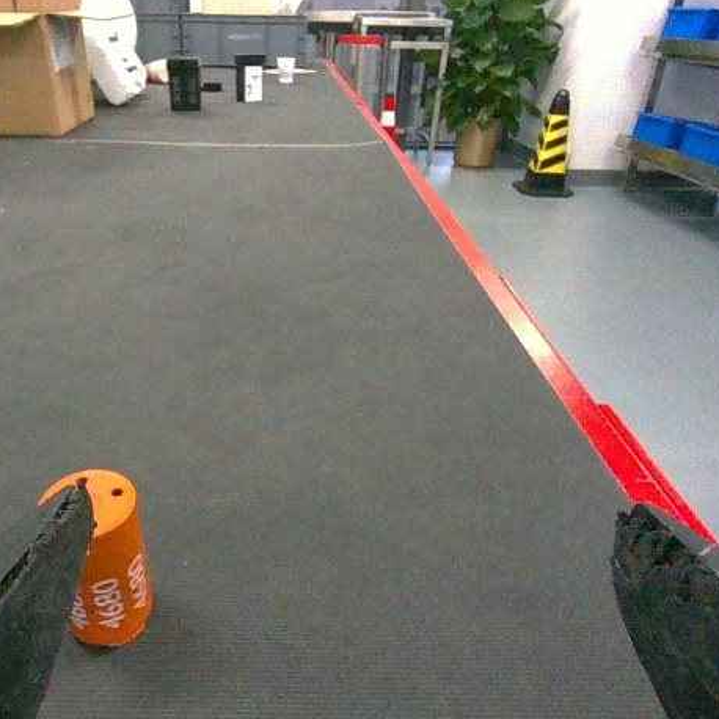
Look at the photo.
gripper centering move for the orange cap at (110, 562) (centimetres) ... left 8.4 and down 15.2
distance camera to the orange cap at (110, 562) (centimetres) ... 28.4
